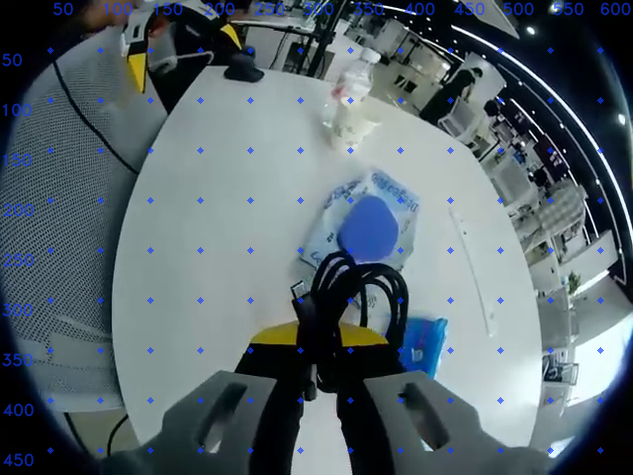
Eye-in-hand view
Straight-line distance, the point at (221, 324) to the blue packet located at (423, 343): 21.6 cm.
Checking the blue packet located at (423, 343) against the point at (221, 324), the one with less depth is the point at (221, 324).
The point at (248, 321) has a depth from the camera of 17.4 cm.
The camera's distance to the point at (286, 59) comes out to 139.2 cm.
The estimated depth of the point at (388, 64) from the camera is 388.6 cm.
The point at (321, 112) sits 39.5 cm from the camera.
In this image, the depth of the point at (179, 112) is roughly 26.3 cm.
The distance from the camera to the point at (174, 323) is 14.4 cm.
